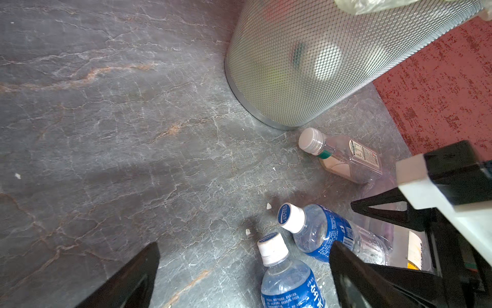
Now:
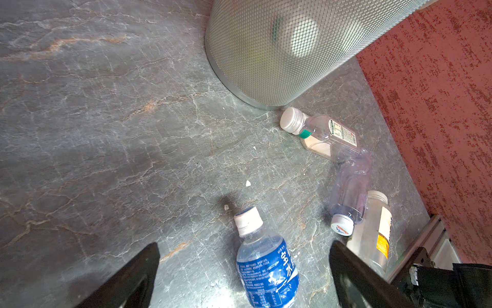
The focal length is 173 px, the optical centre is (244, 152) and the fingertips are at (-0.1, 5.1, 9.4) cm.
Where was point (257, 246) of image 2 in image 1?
[283, 277]
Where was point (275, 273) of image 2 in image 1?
out of view
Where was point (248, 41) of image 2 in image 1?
[270, 66]
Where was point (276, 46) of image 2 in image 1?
[299, 71]
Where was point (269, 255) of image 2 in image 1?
[298, 289]
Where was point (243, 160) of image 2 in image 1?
[263, 181]
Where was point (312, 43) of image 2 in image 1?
[336, 68]
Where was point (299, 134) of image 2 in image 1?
[319, 154]
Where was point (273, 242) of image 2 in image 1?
[301, 274]
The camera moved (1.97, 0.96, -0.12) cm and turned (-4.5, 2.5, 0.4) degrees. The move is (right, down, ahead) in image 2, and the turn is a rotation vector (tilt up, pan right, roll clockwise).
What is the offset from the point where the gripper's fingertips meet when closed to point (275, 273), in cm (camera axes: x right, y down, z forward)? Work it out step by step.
Same point in image 1: out of view, so can't triangulate
Depth by eye ≈ 17.5 cm
Right of the camera ≈ 3.2 cm
Down from the camera ≈ 11.4 cm
From the fingertips = (right, down, depth) - fingertips = (3.2, 11.4, 17.5) - (-0.1, 5.1, 9.4) = (3.3, 6.3, 8.1) cm
Is that point where the fingertips would close? no
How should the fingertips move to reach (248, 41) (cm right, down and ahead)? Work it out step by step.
Same point in image 1: (270, 66)
Lens distortion: small
Without the rotation = (270, 66) rotated by (4.5, -2.5, -0.4) degrees = (263, 49)
Shift in x = 263 - 248 = 15 px
Pixels from centre = 263 - 244 = 19 px
Depth = (focal length * move right - pixels from centre * move ahead) / shift = (173 * 1.97 - 19 * (-0.12)) / 15 = (340.81 - (-2.28)) / 15 = 343.09 / 15 = 22.9 cm
Right of the camera ≈ 0.6 cm
Down from the camera ≈ -13.8 cm
From the fingertips = (right, down, depth) - fingertips = (0.6, -13.8, 22.9) - (-0.1, 5.1, 9.4) = (0.7, -18.9, 13.5) cm
Is that point where the fingertips would close? no
